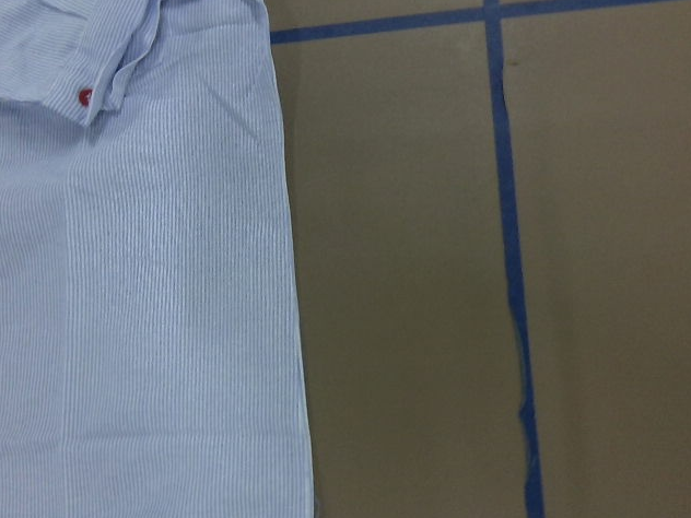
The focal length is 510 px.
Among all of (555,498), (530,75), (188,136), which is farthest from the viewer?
(188,136)

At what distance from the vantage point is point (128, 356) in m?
0.330

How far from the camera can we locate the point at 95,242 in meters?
0.345

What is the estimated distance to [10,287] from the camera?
350 millimetres

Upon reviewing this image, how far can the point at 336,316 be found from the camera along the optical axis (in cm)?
31.7

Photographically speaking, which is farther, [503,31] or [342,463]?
[503,31]

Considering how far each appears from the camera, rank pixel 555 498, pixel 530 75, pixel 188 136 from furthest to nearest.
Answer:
pixel 188 136
pixel 530 75
pixel 555 498

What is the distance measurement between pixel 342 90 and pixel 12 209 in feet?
0.799

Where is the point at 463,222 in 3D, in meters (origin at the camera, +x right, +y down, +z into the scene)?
(0.073, -0.023, 0.314)

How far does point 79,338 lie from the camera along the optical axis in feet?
1.104

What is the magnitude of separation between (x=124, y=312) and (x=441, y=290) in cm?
20.7

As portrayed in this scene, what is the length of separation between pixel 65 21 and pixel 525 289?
0.377m

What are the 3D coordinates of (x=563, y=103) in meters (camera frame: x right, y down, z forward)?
(0.137, -0.098, 0.316)

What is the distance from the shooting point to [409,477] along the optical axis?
298 millimetres

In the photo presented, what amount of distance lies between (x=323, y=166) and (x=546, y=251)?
0.490ft

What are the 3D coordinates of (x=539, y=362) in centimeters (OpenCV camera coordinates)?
(11.4, 6.1, 29.7)

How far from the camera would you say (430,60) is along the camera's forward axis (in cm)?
33.2

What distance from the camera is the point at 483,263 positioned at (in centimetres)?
30.9

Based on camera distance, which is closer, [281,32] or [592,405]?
[592,405]

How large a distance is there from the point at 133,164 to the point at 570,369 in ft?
1.011

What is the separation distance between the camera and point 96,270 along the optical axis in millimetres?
342

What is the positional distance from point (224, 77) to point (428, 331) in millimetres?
220

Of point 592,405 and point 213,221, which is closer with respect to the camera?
point 592,405
